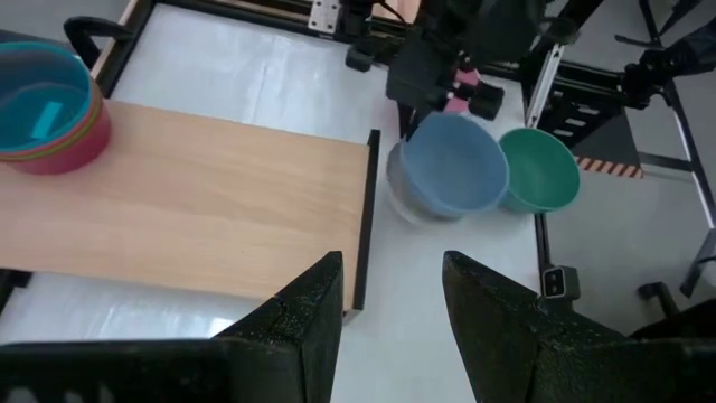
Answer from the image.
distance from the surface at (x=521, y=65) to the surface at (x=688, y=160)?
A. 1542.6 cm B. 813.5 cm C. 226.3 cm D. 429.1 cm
C
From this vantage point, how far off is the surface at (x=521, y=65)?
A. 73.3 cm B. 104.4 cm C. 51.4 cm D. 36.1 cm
A
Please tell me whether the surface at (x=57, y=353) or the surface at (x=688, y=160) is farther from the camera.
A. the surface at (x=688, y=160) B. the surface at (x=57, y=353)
A
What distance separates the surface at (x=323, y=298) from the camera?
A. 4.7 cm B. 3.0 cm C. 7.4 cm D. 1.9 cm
C
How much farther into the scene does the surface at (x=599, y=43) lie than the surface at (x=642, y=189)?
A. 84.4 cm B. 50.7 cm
B
